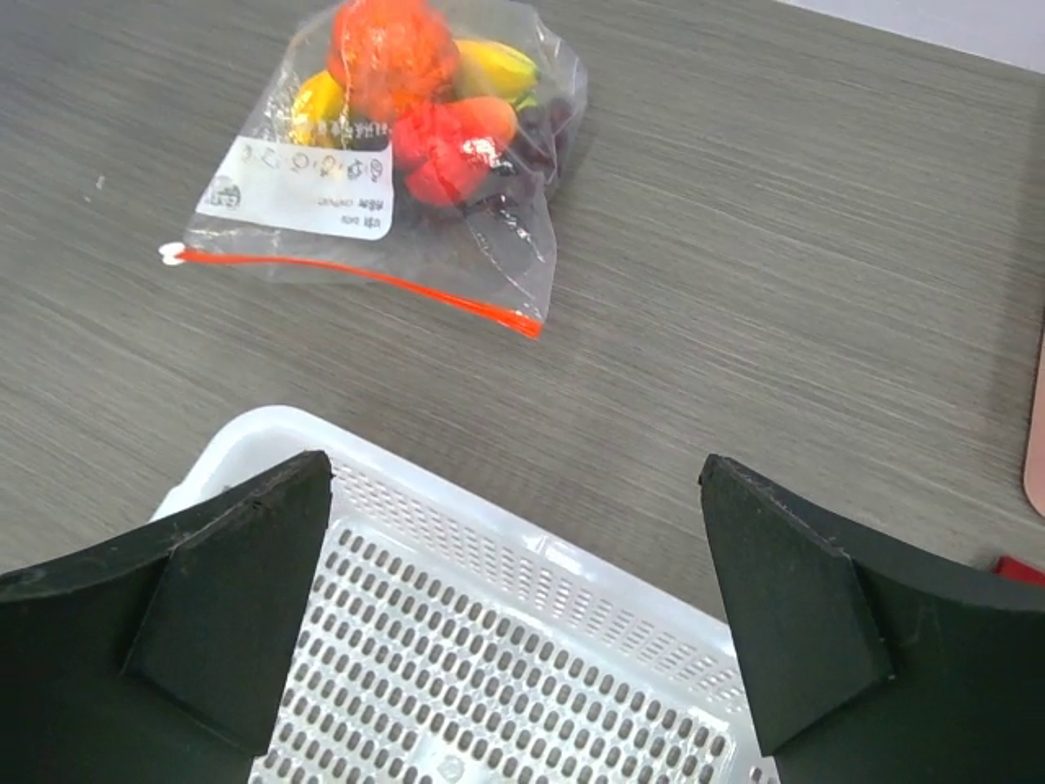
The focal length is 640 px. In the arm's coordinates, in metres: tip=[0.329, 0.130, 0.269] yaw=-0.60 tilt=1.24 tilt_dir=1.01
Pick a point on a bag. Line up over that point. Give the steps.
Bag: at (392, 155)
Spot straight below the gripper: (551, 547)
Gap right in the image: about -0.094 m
Gap up in the image: about 0.230 m
Image right, in the arm's axes = (cos(yaw), sin(yaw)) = (cos(-0.60), sin(-0.60)) = (0.825, -0.565)
Image up, in the arm's axes = (-sin(yaw), cos(yaw)) = (0.565, 0.825)
Move = gap right * image right + gap up * image up = -0.094 * (0.825, -0.565) + 0.230 * (0.565, 0.825) = (0.052, 0.243) m
Target = tip + move = (0.329, 0.130) + (0.052, 0.243) = (0.381, 0.373) m
Length of the move = sqrt(0.052^2 + 0.243^2) = 0.249 m
Lined up before moving (within 0.02 m)? 0.249 >= 0.02, so no
